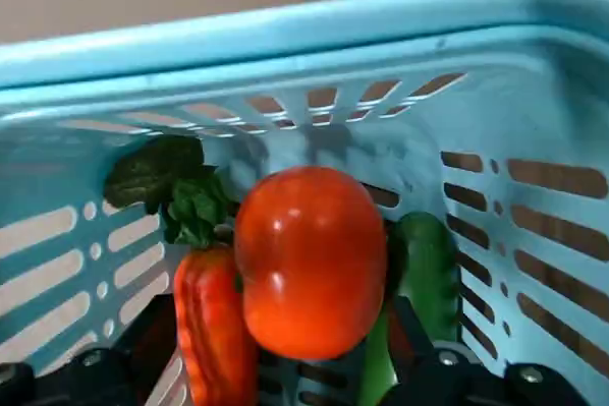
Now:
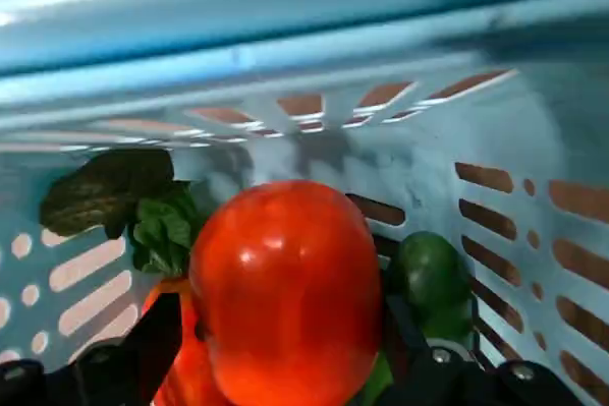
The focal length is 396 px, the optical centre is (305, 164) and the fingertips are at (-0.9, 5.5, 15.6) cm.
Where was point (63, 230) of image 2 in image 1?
[117, 202]
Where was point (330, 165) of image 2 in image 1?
[335, 154]
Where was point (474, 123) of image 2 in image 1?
[451, 117]
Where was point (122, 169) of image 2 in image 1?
[163, 154]
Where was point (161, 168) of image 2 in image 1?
[194, 154]
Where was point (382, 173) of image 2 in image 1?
[379, 162]
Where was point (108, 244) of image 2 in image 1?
[147, 219]
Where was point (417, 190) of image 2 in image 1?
[408, 177]
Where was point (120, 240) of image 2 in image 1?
[156, 216]
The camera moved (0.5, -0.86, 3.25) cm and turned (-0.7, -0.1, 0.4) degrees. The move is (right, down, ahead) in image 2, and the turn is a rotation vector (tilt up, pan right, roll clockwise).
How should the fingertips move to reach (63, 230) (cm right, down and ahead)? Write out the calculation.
Match in image 1: (117, 202)
Lens distortion: small
With the camera's turn undone = (117, 202) rotated by (0.7, 0.1, -0.4) degrees = (118, 198)
Disparity in x = 118 - 63 = 55 px
Pixels from centre = 118 - 305 = -187 px
Depth = (focal length · move right - pixels from centre · move ahead) / disparity = (396 · 0.5 - (-187) · 3.25) / 55 = (198 - (-607.75)) / 55 = 805.75 / 55 = 14.7 cm
Right of the camera = (x - centre x) · depth / focal length = (63 - 305) · 14.7 / 396 = -9.0 cm
Down from the camera = (y - centre y) · depth / focal length = (230 - 164) · 14.7 / 396 = 2.4 cm
Offset = (right, down, depth) - fingertips = (-9.0, 2.4, 14.7) - (-0.9, 5.5, 15.6) = (-8.1, -3.1, -0.9) cm
Would the fingertips close on that exact spot? no
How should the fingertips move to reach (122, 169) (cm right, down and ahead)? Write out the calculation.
Match in image 1: (163, 154)
Lens distortion: small
With the camera's turn undone = (163, 154) rotated by (0.7, 0.1, -0.4) degrees = (164, 150)
Disparity in x = 164 - 122 = 42 px
Pixels from centre = 164 - 305 = -141 px
Depth = (focal length · move right - pixels from centre · move ahead) / disparity = (396 · 0.5 - (-141) · 3.25) / 42 = (198 - (-458.25)) / 42 = 656.25 / 42 = 15.6 cm
Right of the camera = (x - centre x) · depth / focal length = (122 - 305) · 15.6 / 396 = -7.2 cm
Down from the camera = (y - centre y) · depth / focal length = (169 - 164) · 15.6 / 396 = 0.2 cm
Offset = (right, down, depth) - fingertips = (-7.2, 0.2, 15.6) - (-0.9, 5.5, 15.6) = (-6.3, -5.3, 0.0) cm
Would the fingertips close on that exact spot? no
